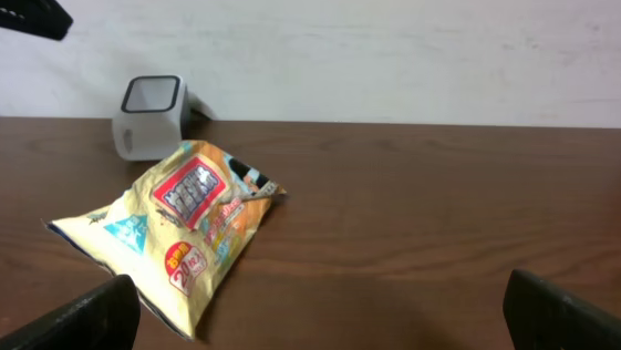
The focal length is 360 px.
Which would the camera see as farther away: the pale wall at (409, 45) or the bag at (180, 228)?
the pale wall
